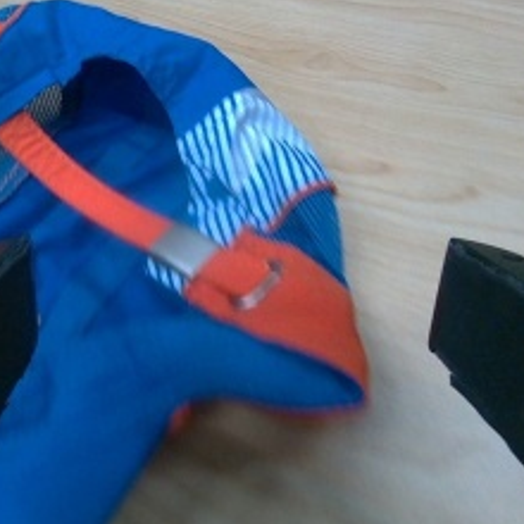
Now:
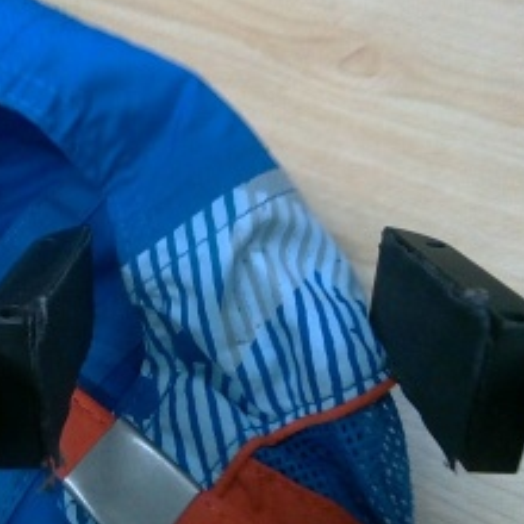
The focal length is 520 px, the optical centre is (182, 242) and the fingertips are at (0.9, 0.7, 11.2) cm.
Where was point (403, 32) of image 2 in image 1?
[347, 43]
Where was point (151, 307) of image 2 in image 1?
[193, 163]
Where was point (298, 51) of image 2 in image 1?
[279, 58]
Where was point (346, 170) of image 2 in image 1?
[308, 119]
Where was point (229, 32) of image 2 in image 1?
[235, 50]
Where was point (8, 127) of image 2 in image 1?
[102, 102]
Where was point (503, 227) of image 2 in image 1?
[408, 144]
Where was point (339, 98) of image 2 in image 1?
[305, 82]
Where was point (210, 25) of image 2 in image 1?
[222, 47]
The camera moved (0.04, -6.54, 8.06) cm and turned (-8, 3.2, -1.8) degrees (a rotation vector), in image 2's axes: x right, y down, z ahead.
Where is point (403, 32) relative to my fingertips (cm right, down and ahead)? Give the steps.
Match in image 1: (347, 43)
Lens distortion: small
With the camera's turn undone = (347, 43) rotated by (8, -3.2, 1.8) degrees = (333, -36)
Shift in x = 333 − 403 = -70 px
Pixels from centre = 333 − 182 = 151 px
Depth = (focal length × move right − pixels from centre × move ahead) / shift = (520 × 0.04 − 151 × 8.06) / (-70) = (20.8 − 1217.06) / (-70) = -1196.26 / (-70) = 17.1 cm
Right of the camera = (x − centre x) × depth / focal length = (403 − 182) × 17.1 / 520 = 7.3 cm
Down from the camera = (y − centre y) × depth / focal length = (32 − 242) × 17.1 / 520 = -6.9 cm
From the fingertips = (right, down, depth) − fingertips = (7.3, -6.9, 17.1) − (0.9, 0.7, 11.2) = (6.4, -7.6, 5.9) cm
Between the fingers? no
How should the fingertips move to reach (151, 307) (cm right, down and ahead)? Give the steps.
Match in image 1: (193, 163)
Lens distortion: small
With the camera's turn undone = (193, 163) rotated by (8, -3.2, 1.8) degrees = (168, 87)
Shift in y = 87 − 307 = -220 px
Pixels from centre = 87 − 242 = -155 px
Depth = (focal length × move down − pixels from centre × move ahead) / shift = (520 × (-6.54) − (-155) × 8.06) / (-220) = (-3400.8 − (-1249.3)) / (-220) = -2151.5 / (-220) = 9.8 cm
Right of the camera = (x − centre x) × depth / focal length = (151 − 182) × 9.8 / 520 = -0.6 cm
Down from the camera = (y − centre y) × depth / focal length = (307 − 242) × 9.8 / 520 = 1.2 cm
From the fingertips = (right, down, depth) − fingertips = (-0.6, 1.2, 9.8) − (0.9, 0.7, 11.2) = (-1.5, 0.5, -1.4) cm
Between the fingers? yes
